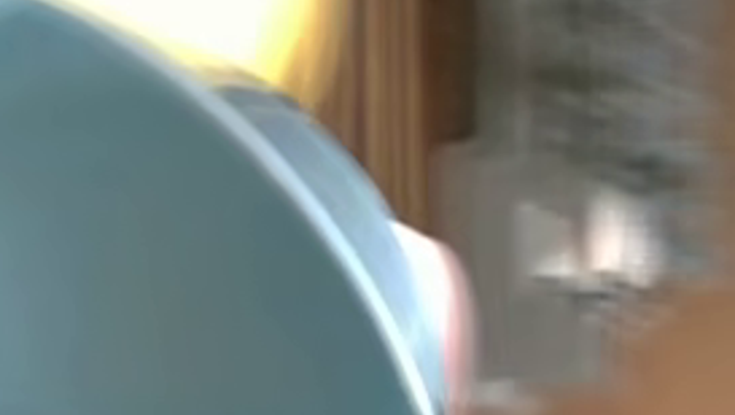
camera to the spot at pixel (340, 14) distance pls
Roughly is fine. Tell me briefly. That's 425mm.
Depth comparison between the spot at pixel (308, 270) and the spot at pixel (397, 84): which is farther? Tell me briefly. The spot at pixel (397, 84) lies farther out.
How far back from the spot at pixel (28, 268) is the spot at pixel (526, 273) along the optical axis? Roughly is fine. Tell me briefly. The spot at pixel (526, 273) is 402mm farther back.
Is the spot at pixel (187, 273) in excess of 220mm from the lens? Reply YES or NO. NO
